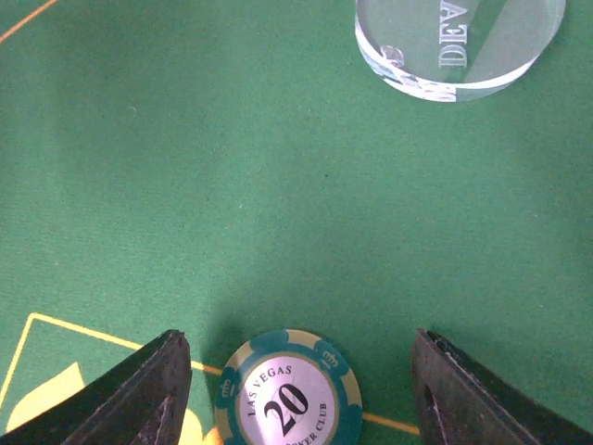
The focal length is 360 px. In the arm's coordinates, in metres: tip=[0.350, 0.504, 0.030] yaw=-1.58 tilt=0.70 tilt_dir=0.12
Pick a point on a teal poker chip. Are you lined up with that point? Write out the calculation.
Teal poker chip: pixel (289, 391)
Going straight down, the gripper lands at: (302, 351)
Error right in the picture: about -0.004 m
Error up in the picture: about -0.010 m
Picture right, in the arm's axes = (cos(yaw), sin(yaw)) = (cos(-1.58), sin(-1.58)) = (-0.009, -1.000)
Picture up, in the arm's axes = (-sin(yaw), cos(yaw)) = (1.000, -0.009)
Move = error right * picture right + error up * picture up = -0.004 * (-0.009, -1.000) + (-0.010) * (1.000, -0.009) = (-0.010, 0.004) m
New position = tip + move = (0.350, 0.504) + (-0.010, 0.004) = (0.340, 0.508) m
Distance to move = sqrt((-0.010)^2 + 0.004^2) = 0.011 m
Lined up (within 0.02 m)? 0.011 < 0.02, so yes
